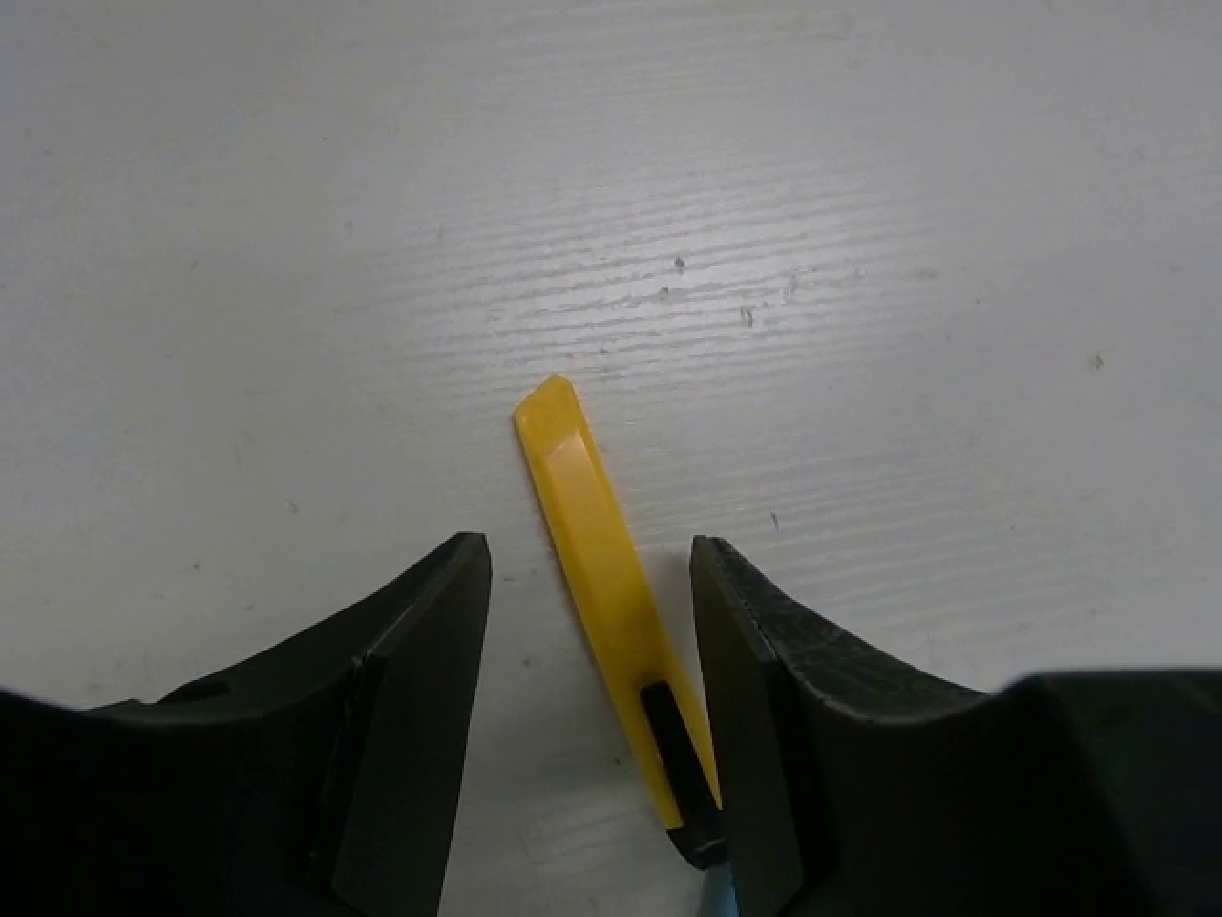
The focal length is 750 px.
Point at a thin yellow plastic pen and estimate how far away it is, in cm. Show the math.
Position in the image: (575, 469)
Opposite edges: (531, 393), (721, 863)
Span in pixels = √((721 − 531)² + (863 − 393)²) = 507 px
Physical span ≈ 10.1 cm
Depth = focal length × physical span ÷ span in pixels = 750 × 10.1 ÷ 507 = 14.9 cm
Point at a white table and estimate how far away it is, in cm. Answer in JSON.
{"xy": [898, 213], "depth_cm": 16.7}
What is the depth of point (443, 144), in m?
0.154
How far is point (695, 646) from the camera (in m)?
0.156
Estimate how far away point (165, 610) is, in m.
0.143
